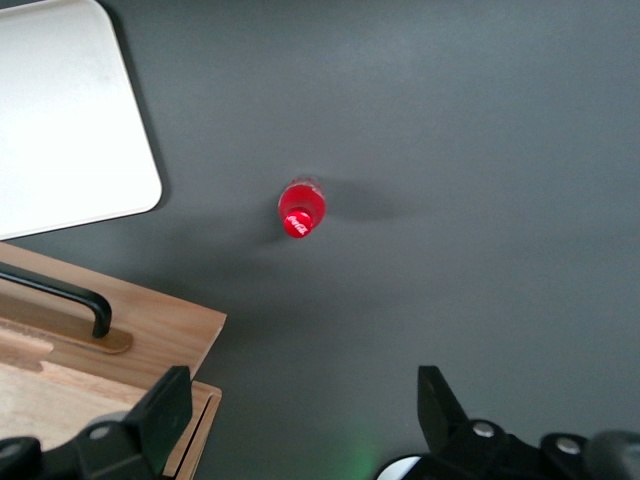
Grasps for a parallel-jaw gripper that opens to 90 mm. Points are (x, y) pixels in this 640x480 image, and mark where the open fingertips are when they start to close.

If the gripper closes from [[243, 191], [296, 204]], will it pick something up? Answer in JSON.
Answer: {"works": false, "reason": "finger_hits_object"}

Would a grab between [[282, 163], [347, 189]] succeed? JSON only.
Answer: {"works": false, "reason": "misses"}

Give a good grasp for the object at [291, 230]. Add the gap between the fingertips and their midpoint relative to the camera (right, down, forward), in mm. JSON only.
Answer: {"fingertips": [[272, 205], [324, 215]], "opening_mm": 53, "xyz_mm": [-26, -30, 387]}

